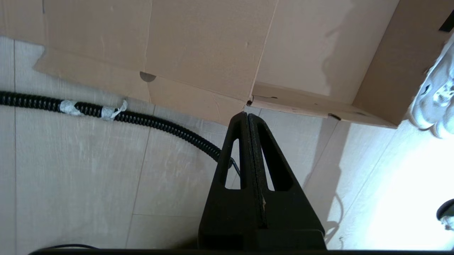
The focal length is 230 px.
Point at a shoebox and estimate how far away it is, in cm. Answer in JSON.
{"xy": [324, 58], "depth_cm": 45.7}
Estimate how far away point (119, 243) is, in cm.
54.7
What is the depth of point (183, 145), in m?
0.483
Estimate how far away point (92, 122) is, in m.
0.423
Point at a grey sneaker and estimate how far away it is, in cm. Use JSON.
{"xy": [432, 102], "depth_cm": 50.4}
